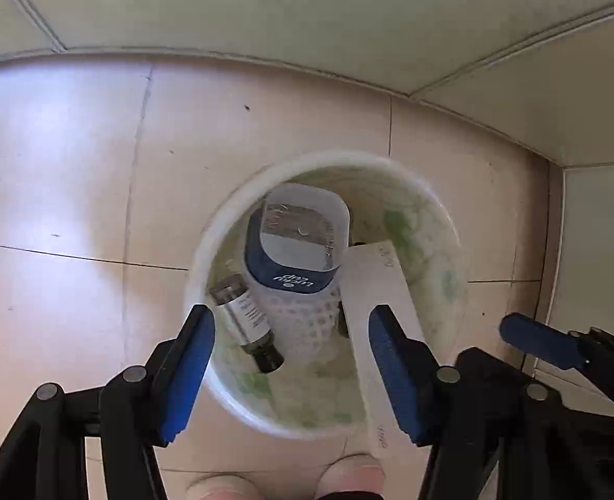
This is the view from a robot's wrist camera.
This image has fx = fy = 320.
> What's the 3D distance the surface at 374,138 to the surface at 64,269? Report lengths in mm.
329
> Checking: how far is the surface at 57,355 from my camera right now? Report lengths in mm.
233
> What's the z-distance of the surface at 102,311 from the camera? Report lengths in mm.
245
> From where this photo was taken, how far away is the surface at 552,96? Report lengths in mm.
249
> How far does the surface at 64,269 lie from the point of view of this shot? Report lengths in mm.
230
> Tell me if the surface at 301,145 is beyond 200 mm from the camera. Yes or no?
Yes
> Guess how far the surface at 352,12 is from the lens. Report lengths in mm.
206
